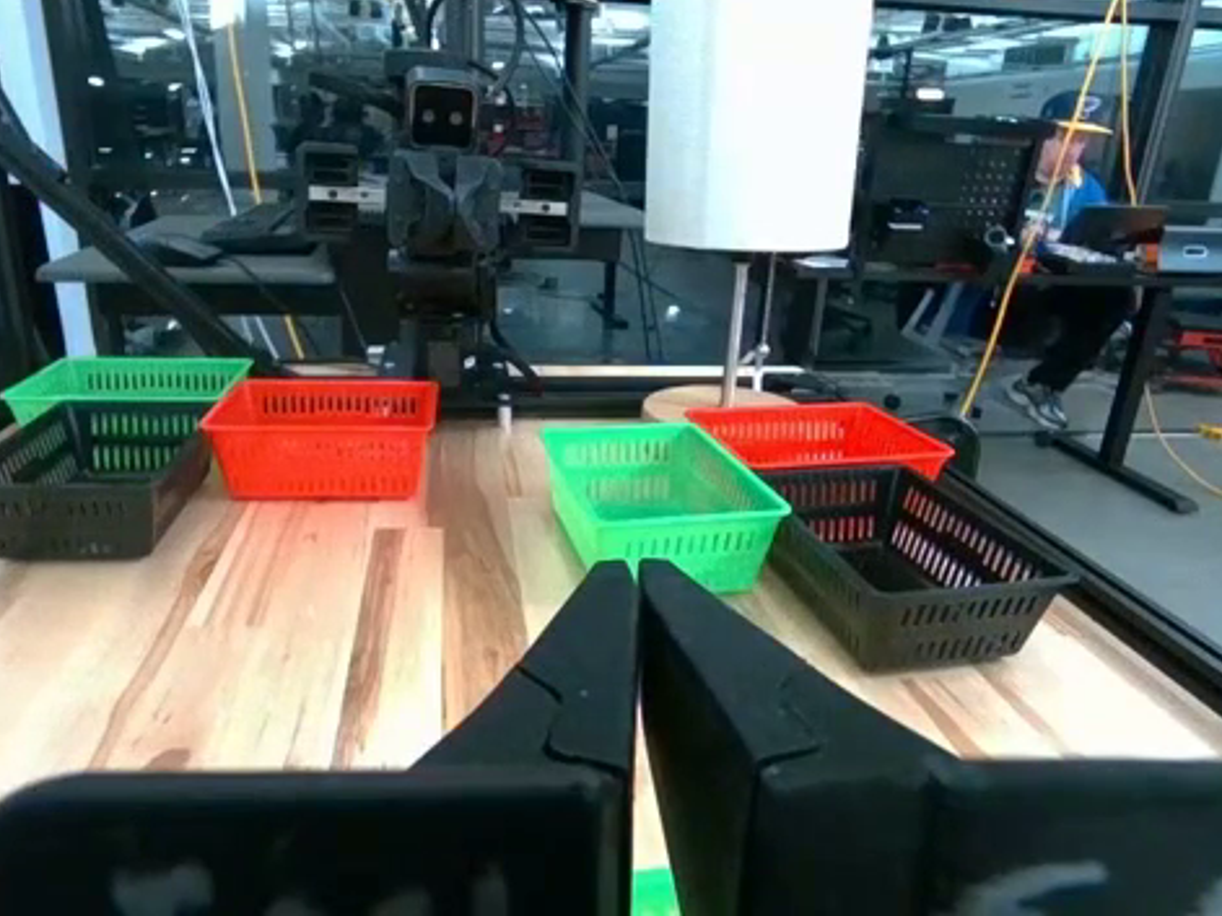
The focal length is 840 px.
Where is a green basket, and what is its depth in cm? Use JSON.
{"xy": [644, 491], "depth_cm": 55.4}
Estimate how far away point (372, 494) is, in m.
0.583
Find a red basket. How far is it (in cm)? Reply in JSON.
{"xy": [312, 437], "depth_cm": 55.6}
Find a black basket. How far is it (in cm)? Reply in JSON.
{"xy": [927, 616], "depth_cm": 39.6}
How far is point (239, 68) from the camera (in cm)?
340.0
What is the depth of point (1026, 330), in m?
3.173
